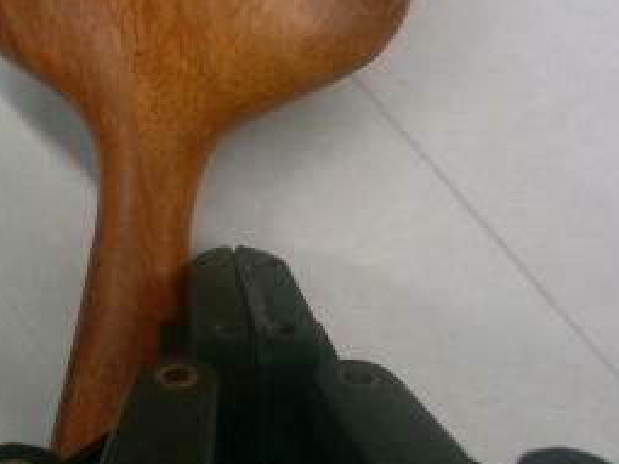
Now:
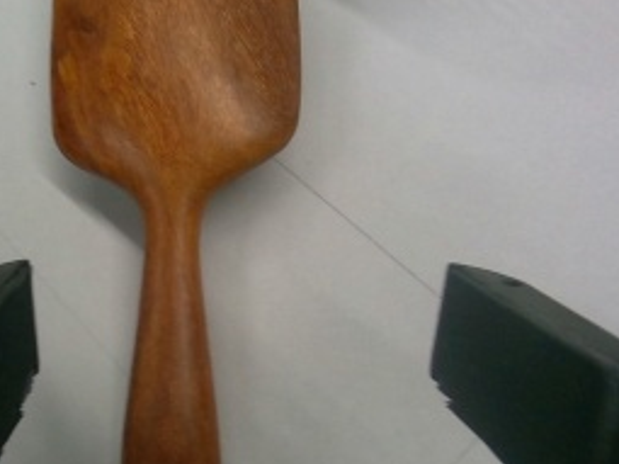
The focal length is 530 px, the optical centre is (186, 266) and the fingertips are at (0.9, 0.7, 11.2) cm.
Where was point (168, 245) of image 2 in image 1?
[134, 222]
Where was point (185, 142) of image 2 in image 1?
[185, 31]
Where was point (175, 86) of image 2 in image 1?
out of view
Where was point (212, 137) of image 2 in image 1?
[237, 26]
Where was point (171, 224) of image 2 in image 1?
[142, 184]
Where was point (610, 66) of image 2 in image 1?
out of view
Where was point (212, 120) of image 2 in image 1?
out of view
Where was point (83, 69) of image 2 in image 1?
out of view
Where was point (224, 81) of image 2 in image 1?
out of view
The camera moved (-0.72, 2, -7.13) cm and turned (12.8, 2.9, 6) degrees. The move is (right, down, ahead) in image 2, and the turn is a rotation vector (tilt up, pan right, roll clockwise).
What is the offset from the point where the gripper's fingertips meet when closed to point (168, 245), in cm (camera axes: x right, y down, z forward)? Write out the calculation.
In image 1: (134, 222)
Lens distortion: small
Corrected for the turn = (134, 222) rotated by (-12.8, -2.9, -6) degrees = (108, 348)
Shift in y = 348 − 245 = 103 px
Pixels from centre = 348 − 266 = 82 px
Depth = (focal length × move down − pixels from centre × move ahead) / shift = (530 × 2 − 82 × (-7.13)) / 103 = (1060 − (-584.66)) / 103 = 1644.66 / 103 = 16.0 cm
Right of the camera = (x − centre x) × depth / focal length = (168 − 186) × 16.0 / 530 = -0.5 cm
Down from the camera = (y − centre y) × depth / focal length = (245 − 266) × 16.0 / 530 = -0.6 cm
Offset = (right, down, depth) − fingertips = (-0.5, -0.6, 16.0) − (0.9, 0.7, 11.2) = (-1.4, -1.3, 4.8) cm
If I closed now, would that point be between the fingertips? no
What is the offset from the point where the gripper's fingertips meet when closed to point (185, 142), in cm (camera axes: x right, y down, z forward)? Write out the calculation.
In image 1: (185, 31)
Lens distortion: small
Corrected for the turn = (185, 31) rotated by (-12.8, -2.9, -6) degrees = (142, 164)
Shift in x = 142 − 185 = -43 px
Pixels from centre = 142 − 186 = -44 px
Depth = (focal length × move right − pixels from centre × move ahead) / shift = (530 × (-0.72) − (-44) × (-7.13)) / (-43) = (-381.6 − 313.72) / (-43) = -695.32 / (-43) = 16.2 cm
Right of the camera = (x − centre x) × depth / focal length = (185 − 186) × 16.2 / 530 = 0.0 cm
Down from the camera = (y − centre y) × depth / focal length = (142 − 266) × 16.2 / 530 = -3.8 cm
Offset = (right, down, depth) − fingertips = (0.0, -3.8, 16.2) − (0.9, 0.7, 11.2) = (-0.9, -4.5, 5.0) cm
If I closed now, would that point be between the fingertips? no
